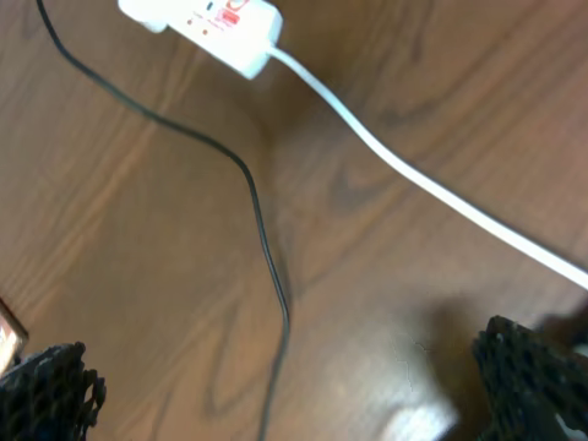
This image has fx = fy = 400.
forward gripper travel left to the white adapter seen at (233, 26):
0.32 m
left-right and up-down from the gripper axis to the white adapter seen at (233, 26):
left 0.03 m, up 0.08 m
